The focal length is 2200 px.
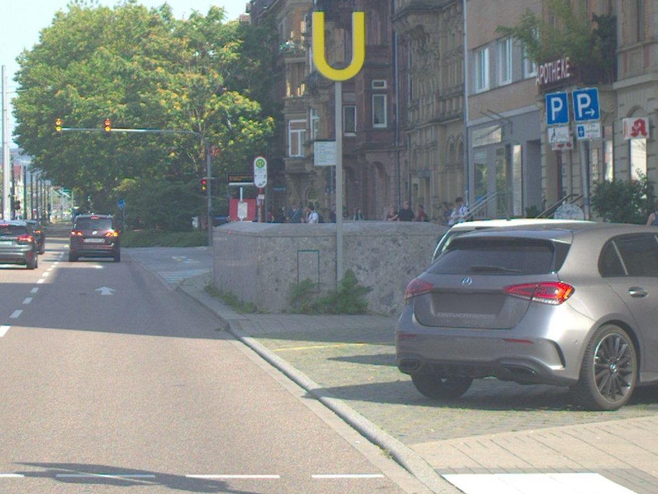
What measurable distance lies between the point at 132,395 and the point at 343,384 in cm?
209

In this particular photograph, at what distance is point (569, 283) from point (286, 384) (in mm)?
4237

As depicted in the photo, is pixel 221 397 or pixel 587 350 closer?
pixel 587 350

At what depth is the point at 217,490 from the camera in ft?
39.6

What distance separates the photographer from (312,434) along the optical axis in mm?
15115

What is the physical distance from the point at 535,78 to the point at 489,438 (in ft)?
185

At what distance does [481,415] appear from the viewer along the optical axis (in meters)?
16.4

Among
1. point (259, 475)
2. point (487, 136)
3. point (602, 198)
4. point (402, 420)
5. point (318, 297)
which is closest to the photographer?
point (259, 475)

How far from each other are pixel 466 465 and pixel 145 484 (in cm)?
194

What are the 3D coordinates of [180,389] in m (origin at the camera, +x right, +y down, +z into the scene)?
(-1.28, 1.22, 18.91)

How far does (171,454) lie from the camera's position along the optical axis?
1372 centimetres

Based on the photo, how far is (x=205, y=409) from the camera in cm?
1706

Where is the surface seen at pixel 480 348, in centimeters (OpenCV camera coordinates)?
(113, 75, 1649)

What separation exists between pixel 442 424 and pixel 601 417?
132cm

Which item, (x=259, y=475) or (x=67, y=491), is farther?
(x=259, y=475)

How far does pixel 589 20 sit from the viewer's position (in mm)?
56774

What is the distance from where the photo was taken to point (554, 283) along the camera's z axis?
1644 cm

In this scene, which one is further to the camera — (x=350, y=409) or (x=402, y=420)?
(x=350, y=409)

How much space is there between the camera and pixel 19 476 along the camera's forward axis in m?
12.4

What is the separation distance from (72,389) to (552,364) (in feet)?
15.5

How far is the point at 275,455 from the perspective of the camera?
13.8 metres

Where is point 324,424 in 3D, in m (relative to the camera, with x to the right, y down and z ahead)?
(-0.03, 1.28, 16.05)

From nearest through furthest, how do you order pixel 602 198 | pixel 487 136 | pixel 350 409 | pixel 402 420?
pixel 402 420
pixel 350 409
pixel 602 198
pixel 487 136
